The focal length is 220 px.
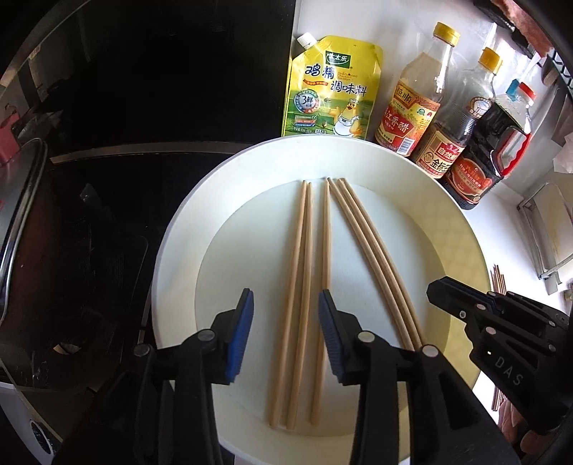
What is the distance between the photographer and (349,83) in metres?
0.23

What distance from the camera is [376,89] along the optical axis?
0.764 feet

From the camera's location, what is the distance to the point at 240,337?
3.33 inches

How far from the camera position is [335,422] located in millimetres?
129

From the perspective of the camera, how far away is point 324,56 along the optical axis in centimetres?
20.8

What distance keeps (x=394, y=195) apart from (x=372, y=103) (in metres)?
0.14

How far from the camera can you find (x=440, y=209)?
0.639 feet

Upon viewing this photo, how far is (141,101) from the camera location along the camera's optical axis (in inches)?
8.12

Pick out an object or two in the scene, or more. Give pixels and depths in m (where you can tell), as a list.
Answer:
- yellow seasoning pouch (332, 92): 0.248 m
- red handle (517, 159)
- large cream plate (422, 201): 0.209 m
- soy sauce bottle (450, 143): 0.218 m
- vinegar bottle (415, 103): 0.193 m

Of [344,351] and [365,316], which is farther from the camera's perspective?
[365,316]

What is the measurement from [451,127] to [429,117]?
4.2 centimetres

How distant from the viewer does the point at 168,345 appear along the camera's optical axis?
0.11 meters

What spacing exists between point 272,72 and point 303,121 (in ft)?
0.34

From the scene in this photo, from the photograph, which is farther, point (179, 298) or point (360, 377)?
point (179, 298)

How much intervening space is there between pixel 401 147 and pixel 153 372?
0.34 meters

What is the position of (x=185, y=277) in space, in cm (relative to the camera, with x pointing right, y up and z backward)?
(-7.7, -2.9, -15.4)

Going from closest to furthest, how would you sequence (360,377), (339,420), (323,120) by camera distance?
(360,377) < (339,420) < (323,120)

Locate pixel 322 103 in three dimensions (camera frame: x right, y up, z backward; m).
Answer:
(0.050, 0.187, -0.258)
